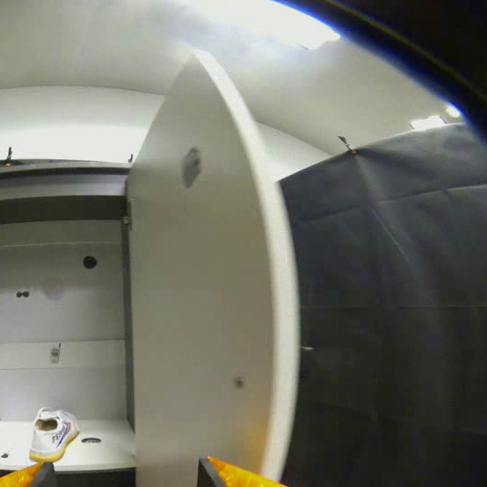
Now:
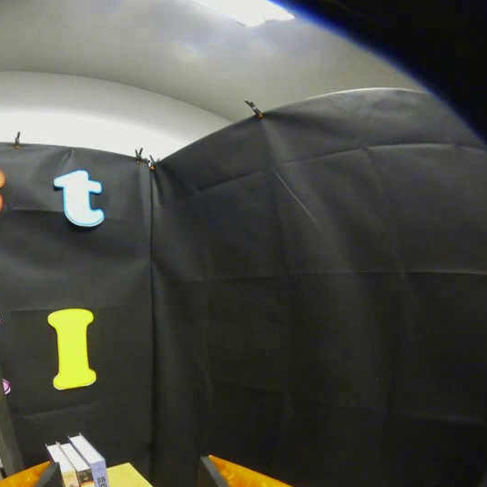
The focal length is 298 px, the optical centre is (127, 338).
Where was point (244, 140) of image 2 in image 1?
[341, 176]
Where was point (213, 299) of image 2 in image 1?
[316, 326]
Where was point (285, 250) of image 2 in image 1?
[380, 284]
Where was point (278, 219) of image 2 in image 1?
[374, 255]
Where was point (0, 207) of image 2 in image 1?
hidden
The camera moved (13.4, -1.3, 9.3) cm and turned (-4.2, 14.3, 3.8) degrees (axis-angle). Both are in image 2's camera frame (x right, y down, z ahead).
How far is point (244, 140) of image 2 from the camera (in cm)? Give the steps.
In image 1: (341, 176)
Lens distortion: too large to triangulate
Estimated depth ~ 65.0 cm
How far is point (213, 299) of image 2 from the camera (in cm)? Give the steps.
In image 1: (316, 326)
Lens distortion: too large to triangulate
Estimated depth ~ 88.8 cm
